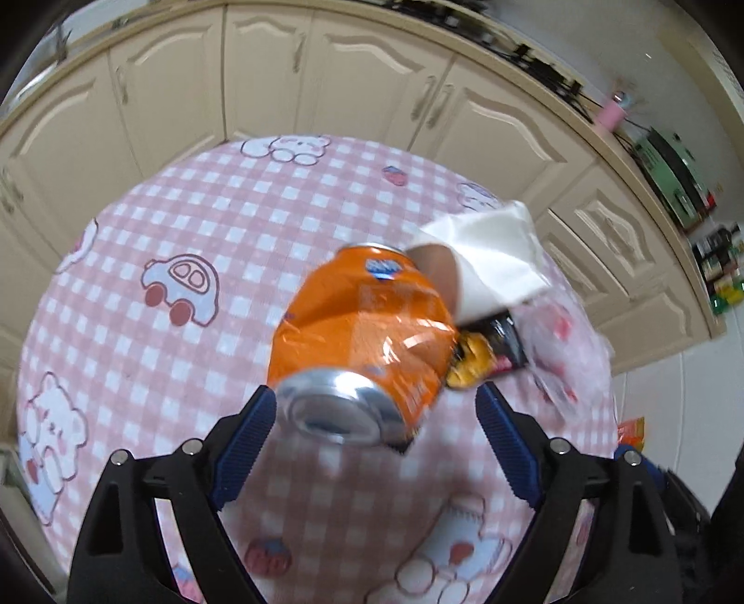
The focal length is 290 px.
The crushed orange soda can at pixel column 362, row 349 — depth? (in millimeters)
132 millimeters
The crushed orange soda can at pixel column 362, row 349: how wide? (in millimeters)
90 millimeters
